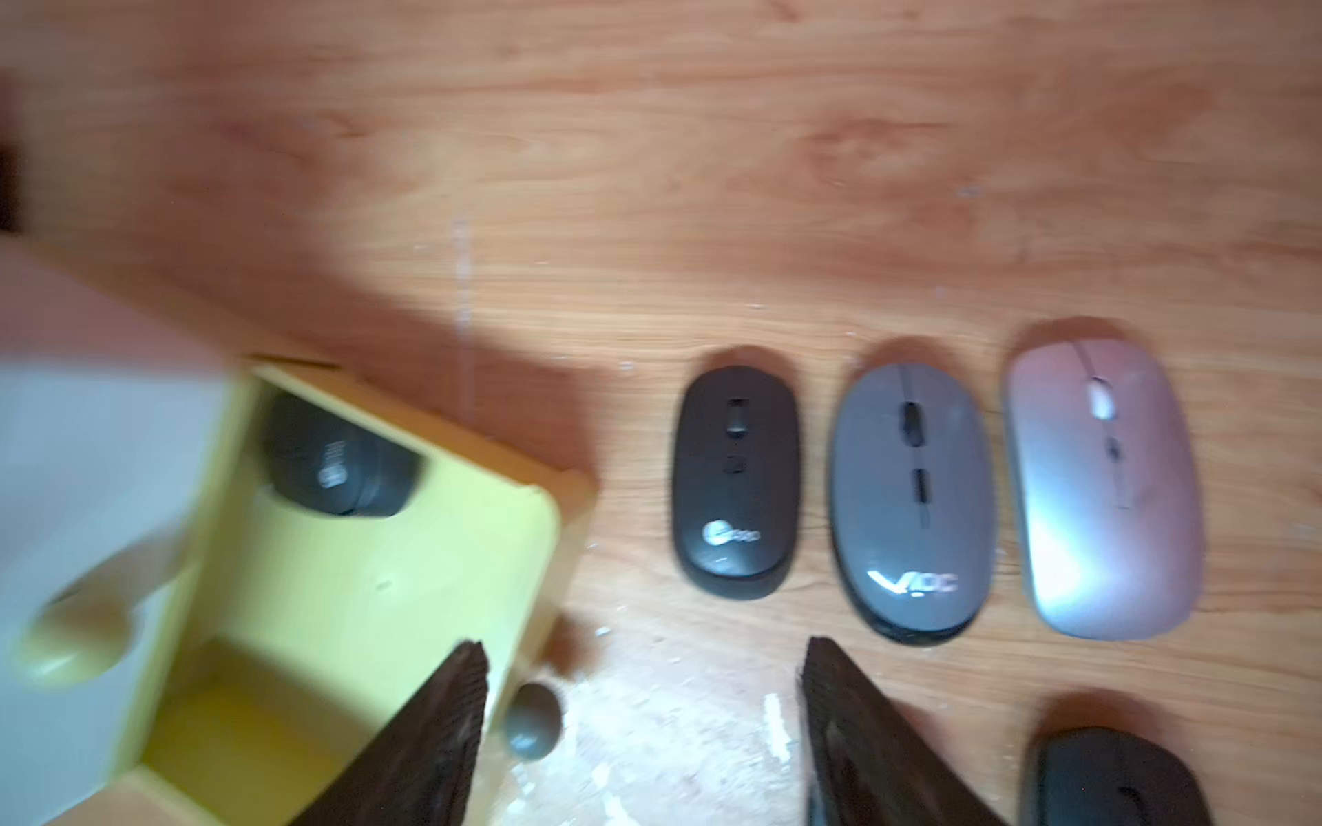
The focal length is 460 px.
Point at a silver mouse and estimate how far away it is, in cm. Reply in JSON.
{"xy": [1106, 479], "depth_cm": 17.4}
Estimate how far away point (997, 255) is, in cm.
20.1
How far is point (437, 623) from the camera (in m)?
0.256
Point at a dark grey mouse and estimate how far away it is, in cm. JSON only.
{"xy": [913, 501], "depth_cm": 18.3}
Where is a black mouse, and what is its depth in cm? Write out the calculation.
Pixel: (737, 479)
Edges: (671, 480), (801, 484)
Size in the image = sqrt((801 - 671)**2 + (484 - 480)**2) = 130 px
True size ~ 5.6 cm
Distance = focal length * true size / size in the image = 460 * 5.6 / 130 = 19.8 cm
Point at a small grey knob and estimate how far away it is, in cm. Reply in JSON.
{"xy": [532, 718], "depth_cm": 21.1}
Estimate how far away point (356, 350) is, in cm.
27.7
